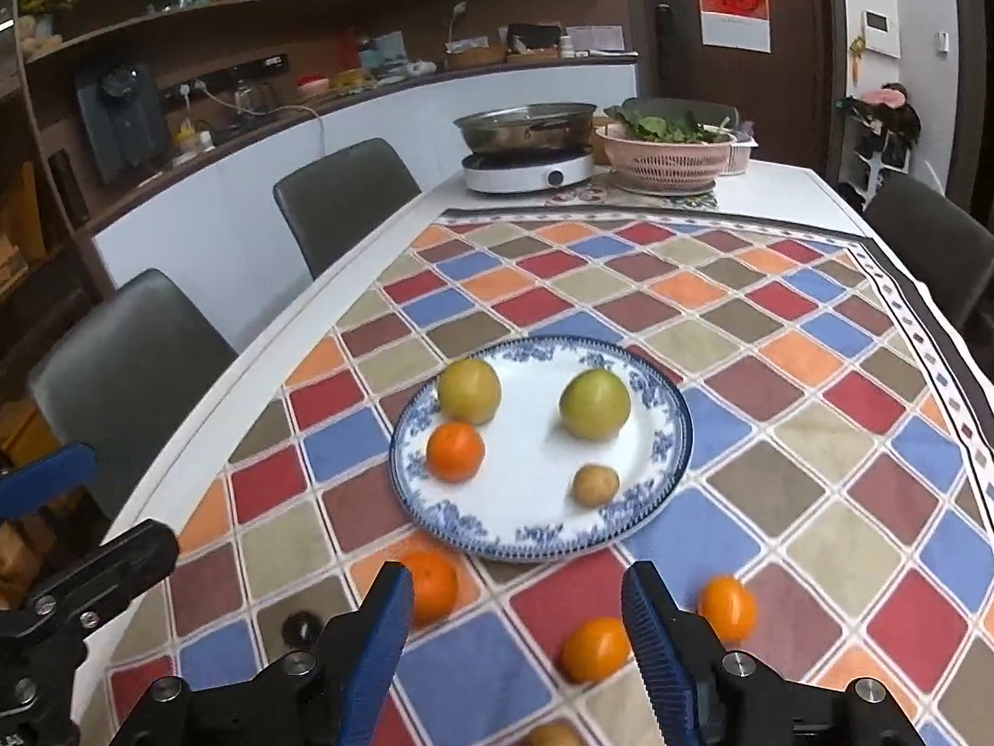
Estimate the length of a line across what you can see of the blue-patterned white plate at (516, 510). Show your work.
Physical span: about 21.5 cm
Edges: (390, 475), (690, 420)
Apparent span = sqrt((690 - 390)^2 + (475 - 420)^2) = 305 px
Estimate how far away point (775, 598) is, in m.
0.24
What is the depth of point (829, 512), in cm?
26.8
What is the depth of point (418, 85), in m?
1.54
